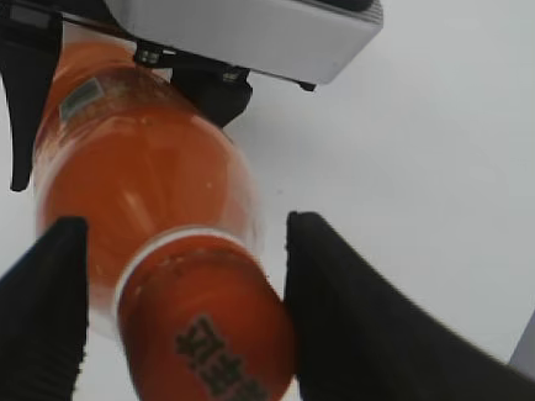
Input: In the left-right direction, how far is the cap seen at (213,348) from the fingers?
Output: right 0.3 centimetres
